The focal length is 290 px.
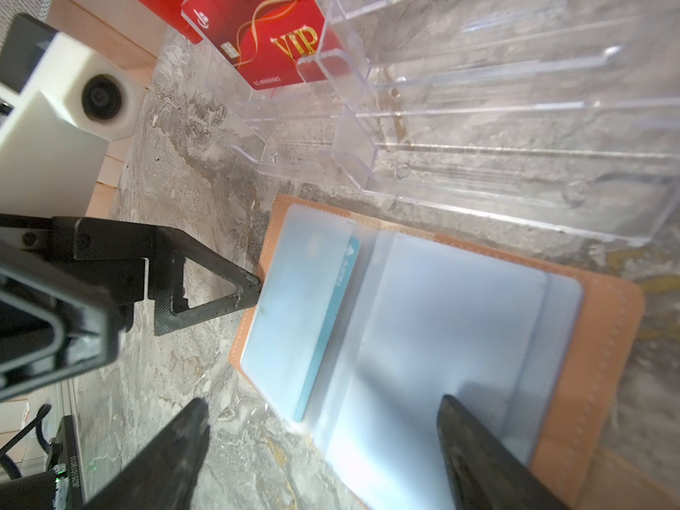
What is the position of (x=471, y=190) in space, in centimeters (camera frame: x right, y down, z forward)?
(5.1, -2.4, 11.5)

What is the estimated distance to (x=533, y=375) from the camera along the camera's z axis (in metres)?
0.089

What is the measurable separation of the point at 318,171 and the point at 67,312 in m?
0.130

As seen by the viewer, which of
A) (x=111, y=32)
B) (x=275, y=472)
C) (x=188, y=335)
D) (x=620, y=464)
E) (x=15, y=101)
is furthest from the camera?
(x=111, y=32)

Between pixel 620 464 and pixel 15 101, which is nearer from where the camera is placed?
pixel 620 464

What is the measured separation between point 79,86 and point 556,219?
0.186 m

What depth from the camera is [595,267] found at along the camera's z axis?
3.53 inches

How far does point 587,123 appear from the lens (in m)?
0.097

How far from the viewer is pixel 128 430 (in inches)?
10.49

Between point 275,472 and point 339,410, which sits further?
point 275,472

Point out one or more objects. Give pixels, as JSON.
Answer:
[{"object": "single clear rack", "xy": [507, 132]}]

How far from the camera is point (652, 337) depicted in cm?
8.1

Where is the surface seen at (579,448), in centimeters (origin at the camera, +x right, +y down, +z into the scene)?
(6.6, 5.0, 8.4)

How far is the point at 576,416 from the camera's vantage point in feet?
0.278

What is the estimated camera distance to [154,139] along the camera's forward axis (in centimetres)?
38.4

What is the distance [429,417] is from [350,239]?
0.072 metres

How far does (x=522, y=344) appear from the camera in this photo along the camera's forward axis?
9.1cm

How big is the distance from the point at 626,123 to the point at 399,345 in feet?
0.318
